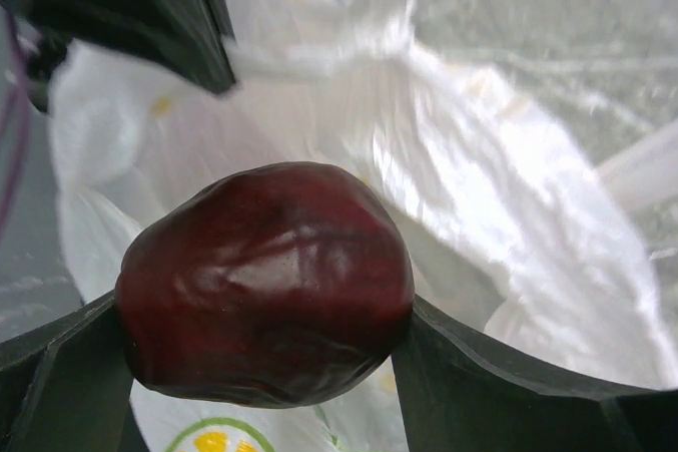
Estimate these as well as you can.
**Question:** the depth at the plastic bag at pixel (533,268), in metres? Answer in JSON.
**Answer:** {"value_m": 0.155}

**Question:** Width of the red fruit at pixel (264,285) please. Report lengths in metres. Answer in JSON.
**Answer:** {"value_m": 0.077}

